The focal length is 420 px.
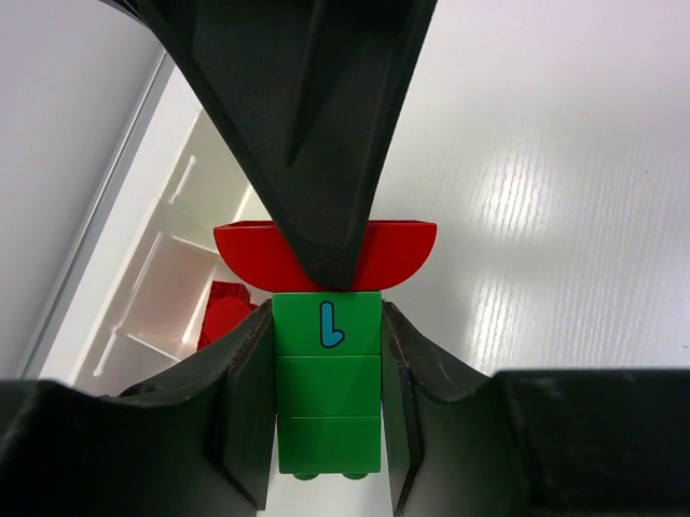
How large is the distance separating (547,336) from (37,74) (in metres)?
0.553

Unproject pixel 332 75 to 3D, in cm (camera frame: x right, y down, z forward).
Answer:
(-0.4, -4.3, 9.8)

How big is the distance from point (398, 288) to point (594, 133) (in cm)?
20.1

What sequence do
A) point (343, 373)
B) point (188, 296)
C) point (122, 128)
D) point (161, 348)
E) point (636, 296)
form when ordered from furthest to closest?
point (122, 128) → point (188, 296) → point (161, 348) → point (636, 296) → point (343, 373)

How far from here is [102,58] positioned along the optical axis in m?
0.500

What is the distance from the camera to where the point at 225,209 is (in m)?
0.404

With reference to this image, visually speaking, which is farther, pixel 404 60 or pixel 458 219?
pixel 458 219

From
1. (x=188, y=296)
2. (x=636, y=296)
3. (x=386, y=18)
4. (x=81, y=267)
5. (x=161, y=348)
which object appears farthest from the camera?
(x=81, y=267)

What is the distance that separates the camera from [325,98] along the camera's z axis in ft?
0.329

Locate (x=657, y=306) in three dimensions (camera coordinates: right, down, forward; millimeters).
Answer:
(213, 33, 290)

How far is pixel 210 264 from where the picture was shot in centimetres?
40.1

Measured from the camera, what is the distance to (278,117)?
0.334 ft

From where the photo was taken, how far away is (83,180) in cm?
50.9

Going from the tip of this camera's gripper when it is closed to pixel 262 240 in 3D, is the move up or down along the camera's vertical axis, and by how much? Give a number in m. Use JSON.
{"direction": "up", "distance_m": 0.024}

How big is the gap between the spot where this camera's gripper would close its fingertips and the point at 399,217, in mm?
230

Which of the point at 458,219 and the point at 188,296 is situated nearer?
the point at 458,219

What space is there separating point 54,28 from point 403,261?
526mm

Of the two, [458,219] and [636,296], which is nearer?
[636,296]

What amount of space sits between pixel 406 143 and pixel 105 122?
1.266 feet

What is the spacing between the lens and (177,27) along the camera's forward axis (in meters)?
0.090

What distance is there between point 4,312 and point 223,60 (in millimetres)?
515

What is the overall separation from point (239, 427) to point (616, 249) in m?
0.314

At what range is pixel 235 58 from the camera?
0.316 ft

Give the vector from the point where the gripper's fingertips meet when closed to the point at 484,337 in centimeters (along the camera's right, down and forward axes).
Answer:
(10.9, 4.1, 16.9)

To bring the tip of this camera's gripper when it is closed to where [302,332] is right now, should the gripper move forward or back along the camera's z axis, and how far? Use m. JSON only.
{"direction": "back", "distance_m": 0.025}

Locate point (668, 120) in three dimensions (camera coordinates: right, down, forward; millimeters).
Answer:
(246, -107, 321)

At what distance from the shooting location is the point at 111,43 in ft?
1.660
